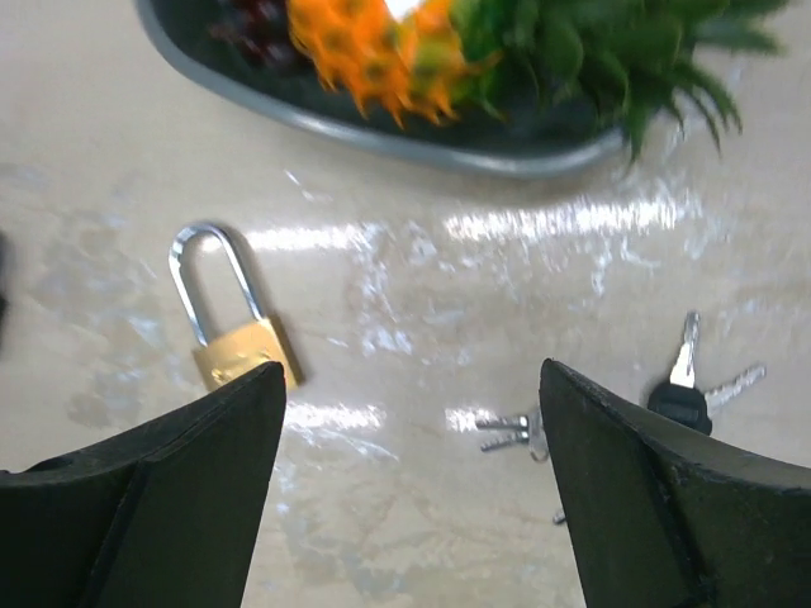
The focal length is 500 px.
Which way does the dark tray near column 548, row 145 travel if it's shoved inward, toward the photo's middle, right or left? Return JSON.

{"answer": "left"}

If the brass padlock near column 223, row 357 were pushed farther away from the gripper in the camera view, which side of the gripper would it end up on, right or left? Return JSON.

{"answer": "left"}

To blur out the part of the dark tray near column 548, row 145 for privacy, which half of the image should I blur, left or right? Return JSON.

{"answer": "right"}

